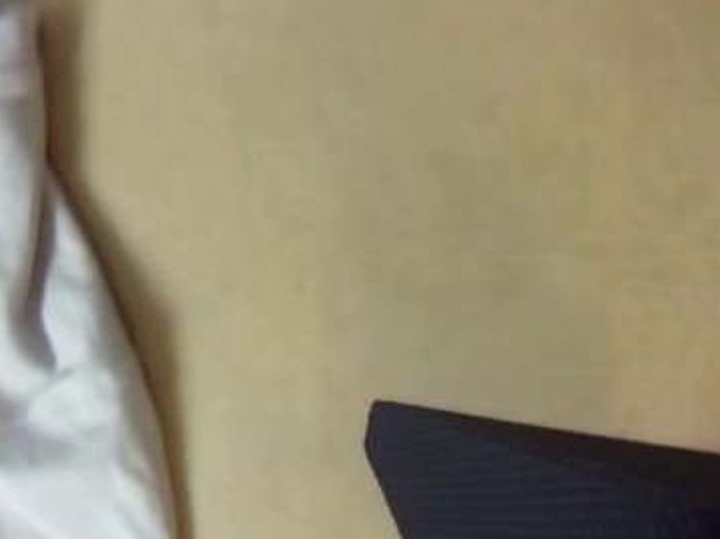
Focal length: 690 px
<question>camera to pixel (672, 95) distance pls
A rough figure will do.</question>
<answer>0.21 meters from the camera.</answer>
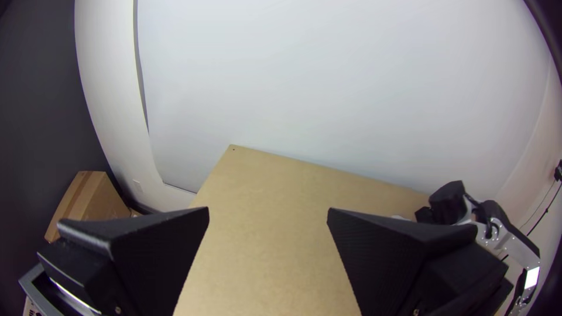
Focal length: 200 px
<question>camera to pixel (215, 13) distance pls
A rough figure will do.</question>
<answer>0.45 meters from the camera.</answer>
